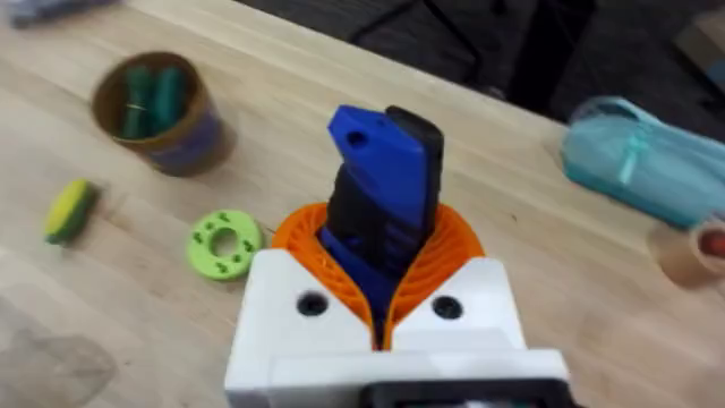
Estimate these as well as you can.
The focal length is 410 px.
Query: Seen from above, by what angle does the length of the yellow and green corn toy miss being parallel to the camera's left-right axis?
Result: 86 degrees.
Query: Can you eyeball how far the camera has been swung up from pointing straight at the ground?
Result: 27 degrees.
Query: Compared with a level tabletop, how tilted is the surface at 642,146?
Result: 2 degrees.
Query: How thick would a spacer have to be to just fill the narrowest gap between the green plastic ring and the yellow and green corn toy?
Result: 6.0 inches.
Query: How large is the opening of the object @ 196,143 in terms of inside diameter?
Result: 4.8 inches.
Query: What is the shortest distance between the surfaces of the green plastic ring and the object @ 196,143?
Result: 2.9 inches.
